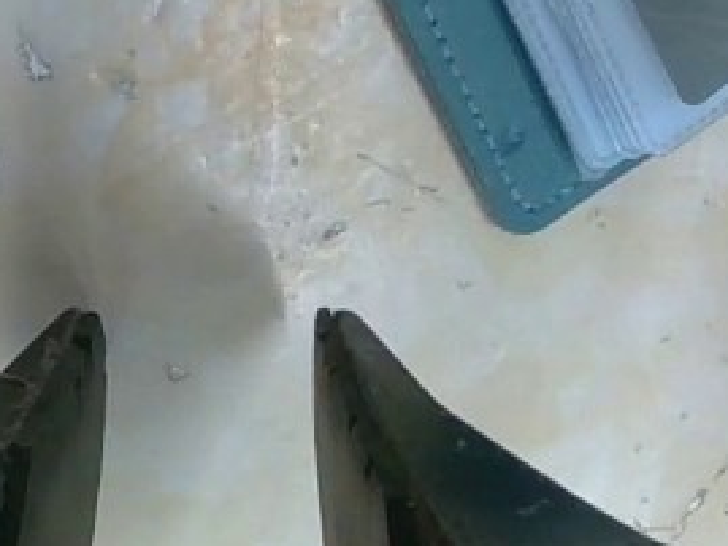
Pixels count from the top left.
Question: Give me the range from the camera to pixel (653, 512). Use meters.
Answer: The estimated depth of pixel (653, 512) from the camera is 0.201 m.

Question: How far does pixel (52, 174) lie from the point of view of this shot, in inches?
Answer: Pixel (52, 174) has a depth from the camera of 5.6 in.

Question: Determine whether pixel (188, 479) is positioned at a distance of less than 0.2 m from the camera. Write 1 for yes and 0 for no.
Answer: 1

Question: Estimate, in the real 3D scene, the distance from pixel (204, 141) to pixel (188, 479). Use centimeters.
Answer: Pixel (188, 479) lies at a distance from pixel (204, 141) of about 4.8 cm.

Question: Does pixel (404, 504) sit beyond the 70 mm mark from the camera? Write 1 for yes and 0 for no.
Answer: 1

